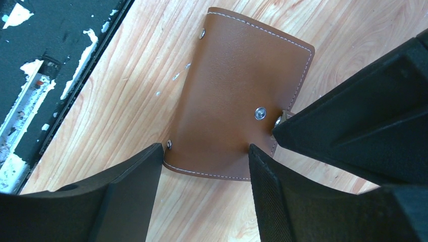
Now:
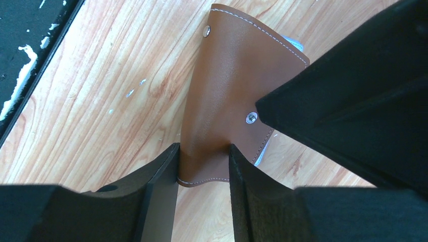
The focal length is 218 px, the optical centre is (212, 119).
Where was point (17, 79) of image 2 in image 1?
[79, 61]
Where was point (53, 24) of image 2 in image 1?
[113, 10]
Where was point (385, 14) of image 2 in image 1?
moved
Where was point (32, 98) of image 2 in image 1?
[90, 78]
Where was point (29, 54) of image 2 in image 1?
[91, 38]
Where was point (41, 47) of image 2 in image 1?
[102, 31]
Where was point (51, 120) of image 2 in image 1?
[105, 100]
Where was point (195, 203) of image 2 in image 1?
[230, 190]
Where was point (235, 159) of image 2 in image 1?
on the gripper
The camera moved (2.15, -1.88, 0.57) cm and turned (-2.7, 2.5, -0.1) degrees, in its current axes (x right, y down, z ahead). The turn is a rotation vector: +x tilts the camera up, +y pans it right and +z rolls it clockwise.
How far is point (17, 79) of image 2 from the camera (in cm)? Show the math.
Match in image 1: (79, 61)
Lens distortion: small
Corrected for the turn = (79, 61) rotated by (2.7, -2.5, 0.1) degrees = (64, 48)
Shift in x = 64 - 17 = 47 px
Pixels from centre = 64 - 212 = -148 px
Depth = (focal length * move right - pixels from centre * move ahead) / shift = (218 * 2.15 - (-148) * 0.57) / 47 = (468.7 - (-84.36)) / 47 = 553.06 / 47 = 11.8 cm
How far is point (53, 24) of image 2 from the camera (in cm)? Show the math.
Match in image 1: (113, 10)
Lens distortion: small
Corrected for the turn = (113, 10) rotated by (2.7, -2.5, 0.1) degrees = (99, -6)
Shift in x = 99 - 53 = 46 px
Pixels from centre = 99 - 212 = -113 px
Depth = (focal length * move right - pixels from centre * move ahead) / shift = (218 * 2.15 - (-113) * 0.57) / 46 = (468.7 - (-64.41)) / 46 = 533.11 / 46 = 11.6 cm
